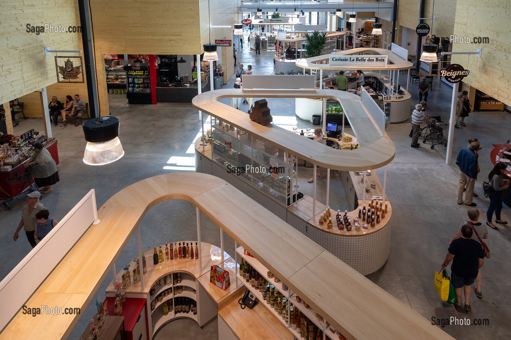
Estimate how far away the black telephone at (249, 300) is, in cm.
575.0
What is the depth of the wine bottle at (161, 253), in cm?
644.5
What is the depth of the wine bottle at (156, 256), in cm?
634.4
